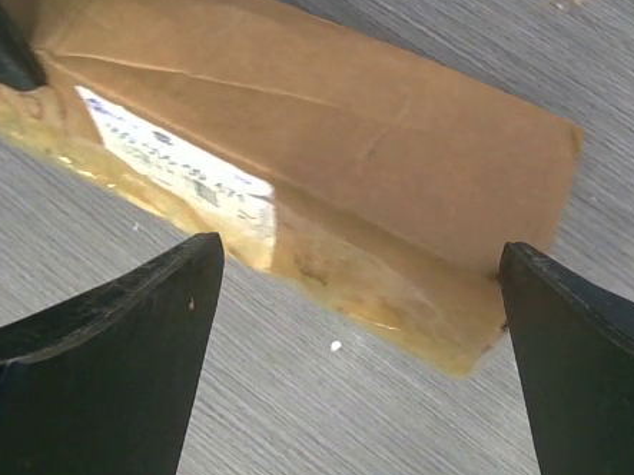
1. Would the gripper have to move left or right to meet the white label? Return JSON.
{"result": "left"}
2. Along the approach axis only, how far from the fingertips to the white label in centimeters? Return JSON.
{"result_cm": 3.7}
